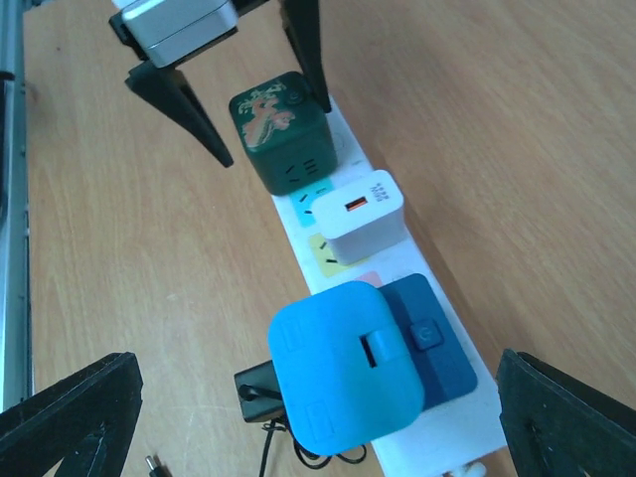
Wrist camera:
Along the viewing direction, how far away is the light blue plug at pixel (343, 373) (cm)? 16.1 centimetres.
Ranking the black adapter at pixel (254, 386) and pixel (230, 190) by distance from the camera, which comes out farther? Pixel (230, 190).
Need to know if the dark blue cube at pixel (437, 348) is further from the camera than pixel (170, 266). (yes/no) No.
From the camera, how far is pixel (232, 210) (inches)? 13.1 inches.
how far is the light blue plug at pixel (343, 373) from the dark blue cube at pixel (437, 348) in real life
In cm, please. 4.6 centimetres.
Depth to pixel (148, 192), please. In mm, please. 358 millimetres.
